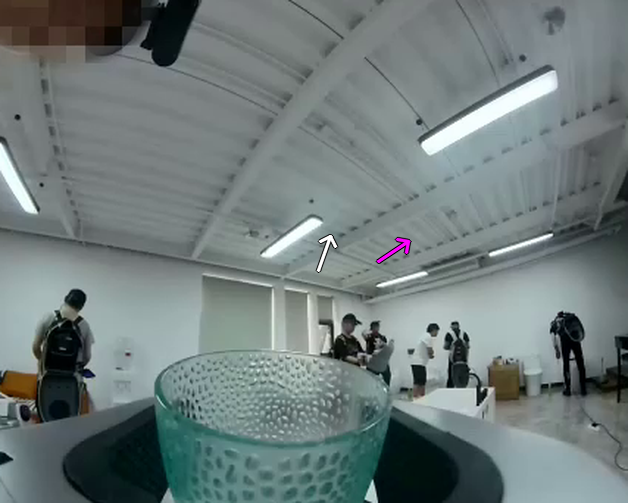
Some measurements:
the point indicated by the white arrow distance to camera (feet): 11.7
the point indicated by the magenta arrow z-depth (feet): 12.7
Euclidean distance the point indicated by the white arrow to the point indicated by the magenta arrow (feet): 4.7
